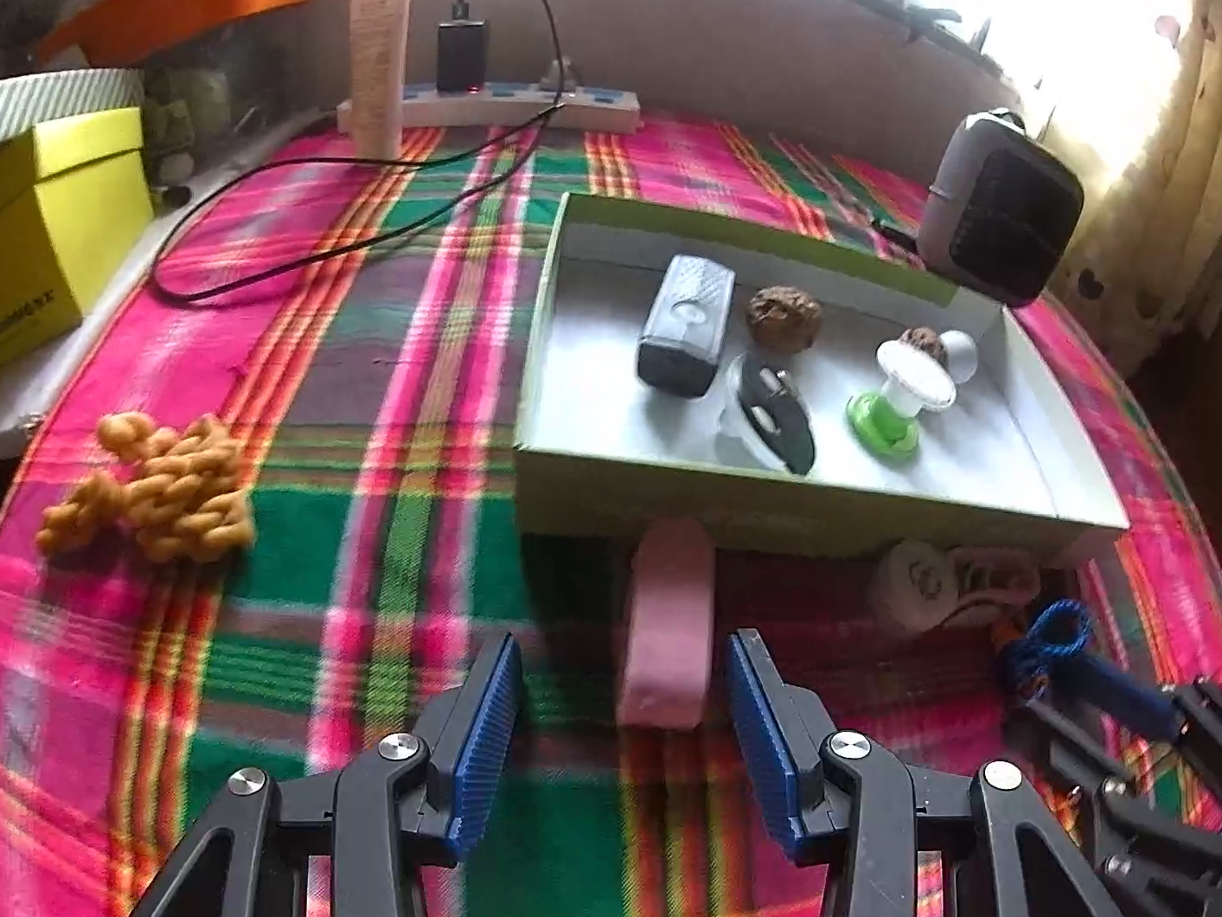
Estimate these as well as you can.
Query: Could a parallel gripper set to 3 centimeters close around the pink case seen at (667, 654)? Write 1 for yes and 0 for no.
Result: 1
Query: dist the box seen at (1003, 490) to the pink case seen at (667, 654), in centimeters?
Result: Roughly 18.0 centimeters in a straight line.
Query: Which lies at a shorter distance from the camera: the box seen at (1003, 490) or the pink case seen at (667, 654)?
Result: Closer: the pink case
